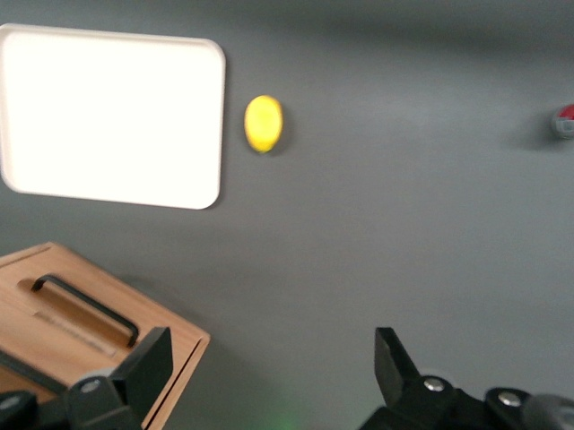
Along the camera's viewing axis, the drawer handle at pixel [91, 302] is 49.7 cm out.
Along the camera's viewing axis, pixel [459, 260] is 59.4 cm out.
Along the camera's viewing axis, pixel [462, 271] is 59.8 cm out.
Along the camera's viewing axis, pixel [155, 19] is 53.7 cm out.
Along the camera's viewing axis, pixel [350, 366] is 64.7 cm out.
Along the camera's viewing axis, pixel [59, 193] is 60.2 cm out.
